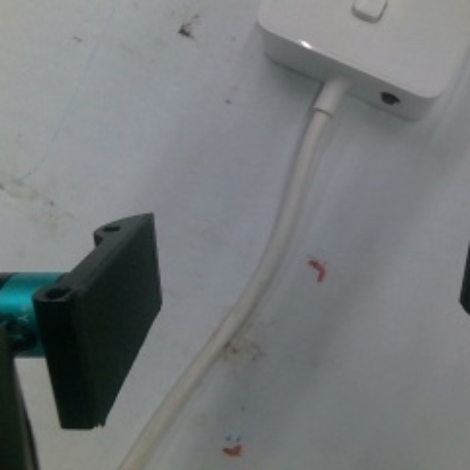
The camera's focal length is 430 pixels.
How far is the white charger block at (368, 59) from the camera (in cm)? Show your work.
Physical size ≈ 8.3 cm
Edge pixels: (273, 59), (463, 59)
Apparent size = 463 - 273 = 190 px
Distance from the camera = focal length · physical size / apparent size = 430 · 8.3 / 190 = 18.8 cm
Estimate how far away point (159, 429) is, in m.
0.206
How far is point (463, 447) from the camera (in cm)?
19.2
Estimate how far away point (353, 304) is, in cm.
19.9
